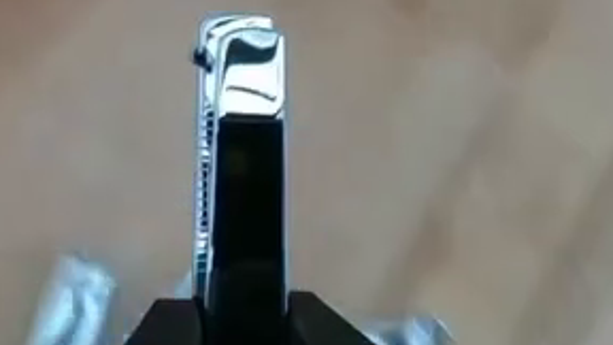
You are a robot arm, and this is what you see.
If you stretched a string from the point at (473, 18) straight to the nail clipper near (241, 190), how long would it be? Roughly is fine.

9 in

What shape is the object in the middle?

Long, narrow, with rounded top corners

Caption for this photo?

A shiny silver and black nail clipper stands upright against a blurry tan background.

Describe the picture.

A silver and black object that looks like a nail clipper is held upright between dark gripper tips, with blurry shiny silvery shapes near the bottom and a tan surface behind.

